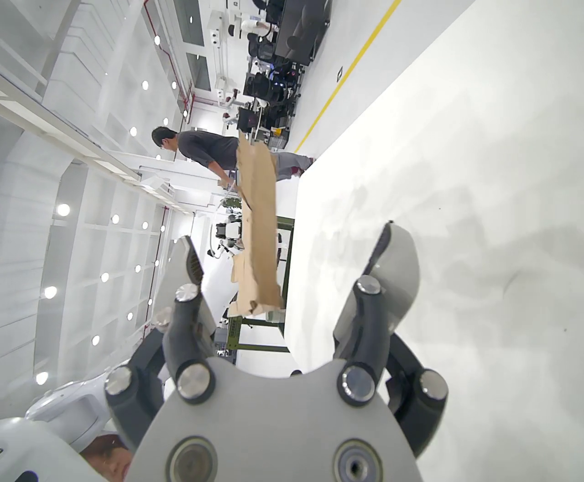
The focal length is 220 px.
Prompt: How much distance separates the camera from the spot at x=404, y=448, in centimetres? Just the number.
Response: 4.4

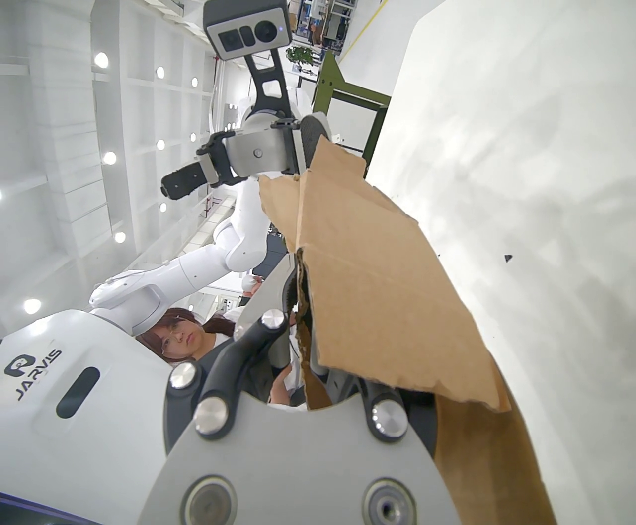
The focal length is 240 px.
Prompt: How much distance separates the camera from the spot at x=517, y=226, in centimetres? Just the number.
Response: 21.1

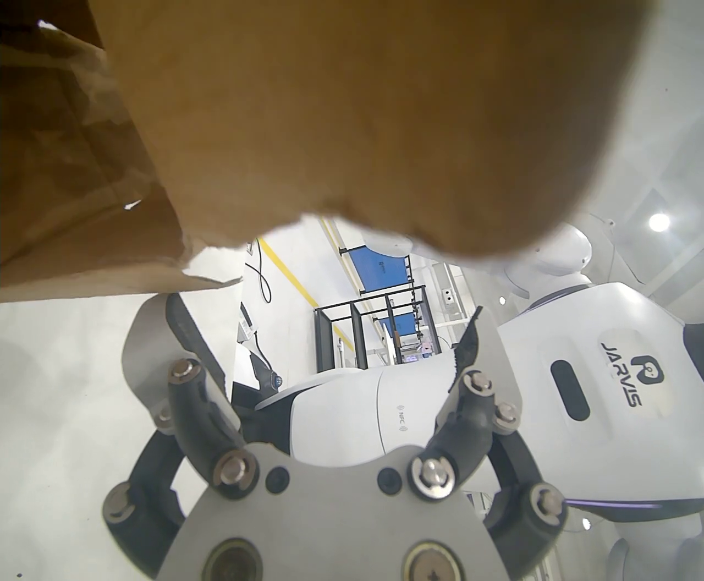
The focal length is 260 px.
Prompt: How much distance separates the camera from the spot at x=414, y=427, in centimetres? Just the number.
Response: 39.8

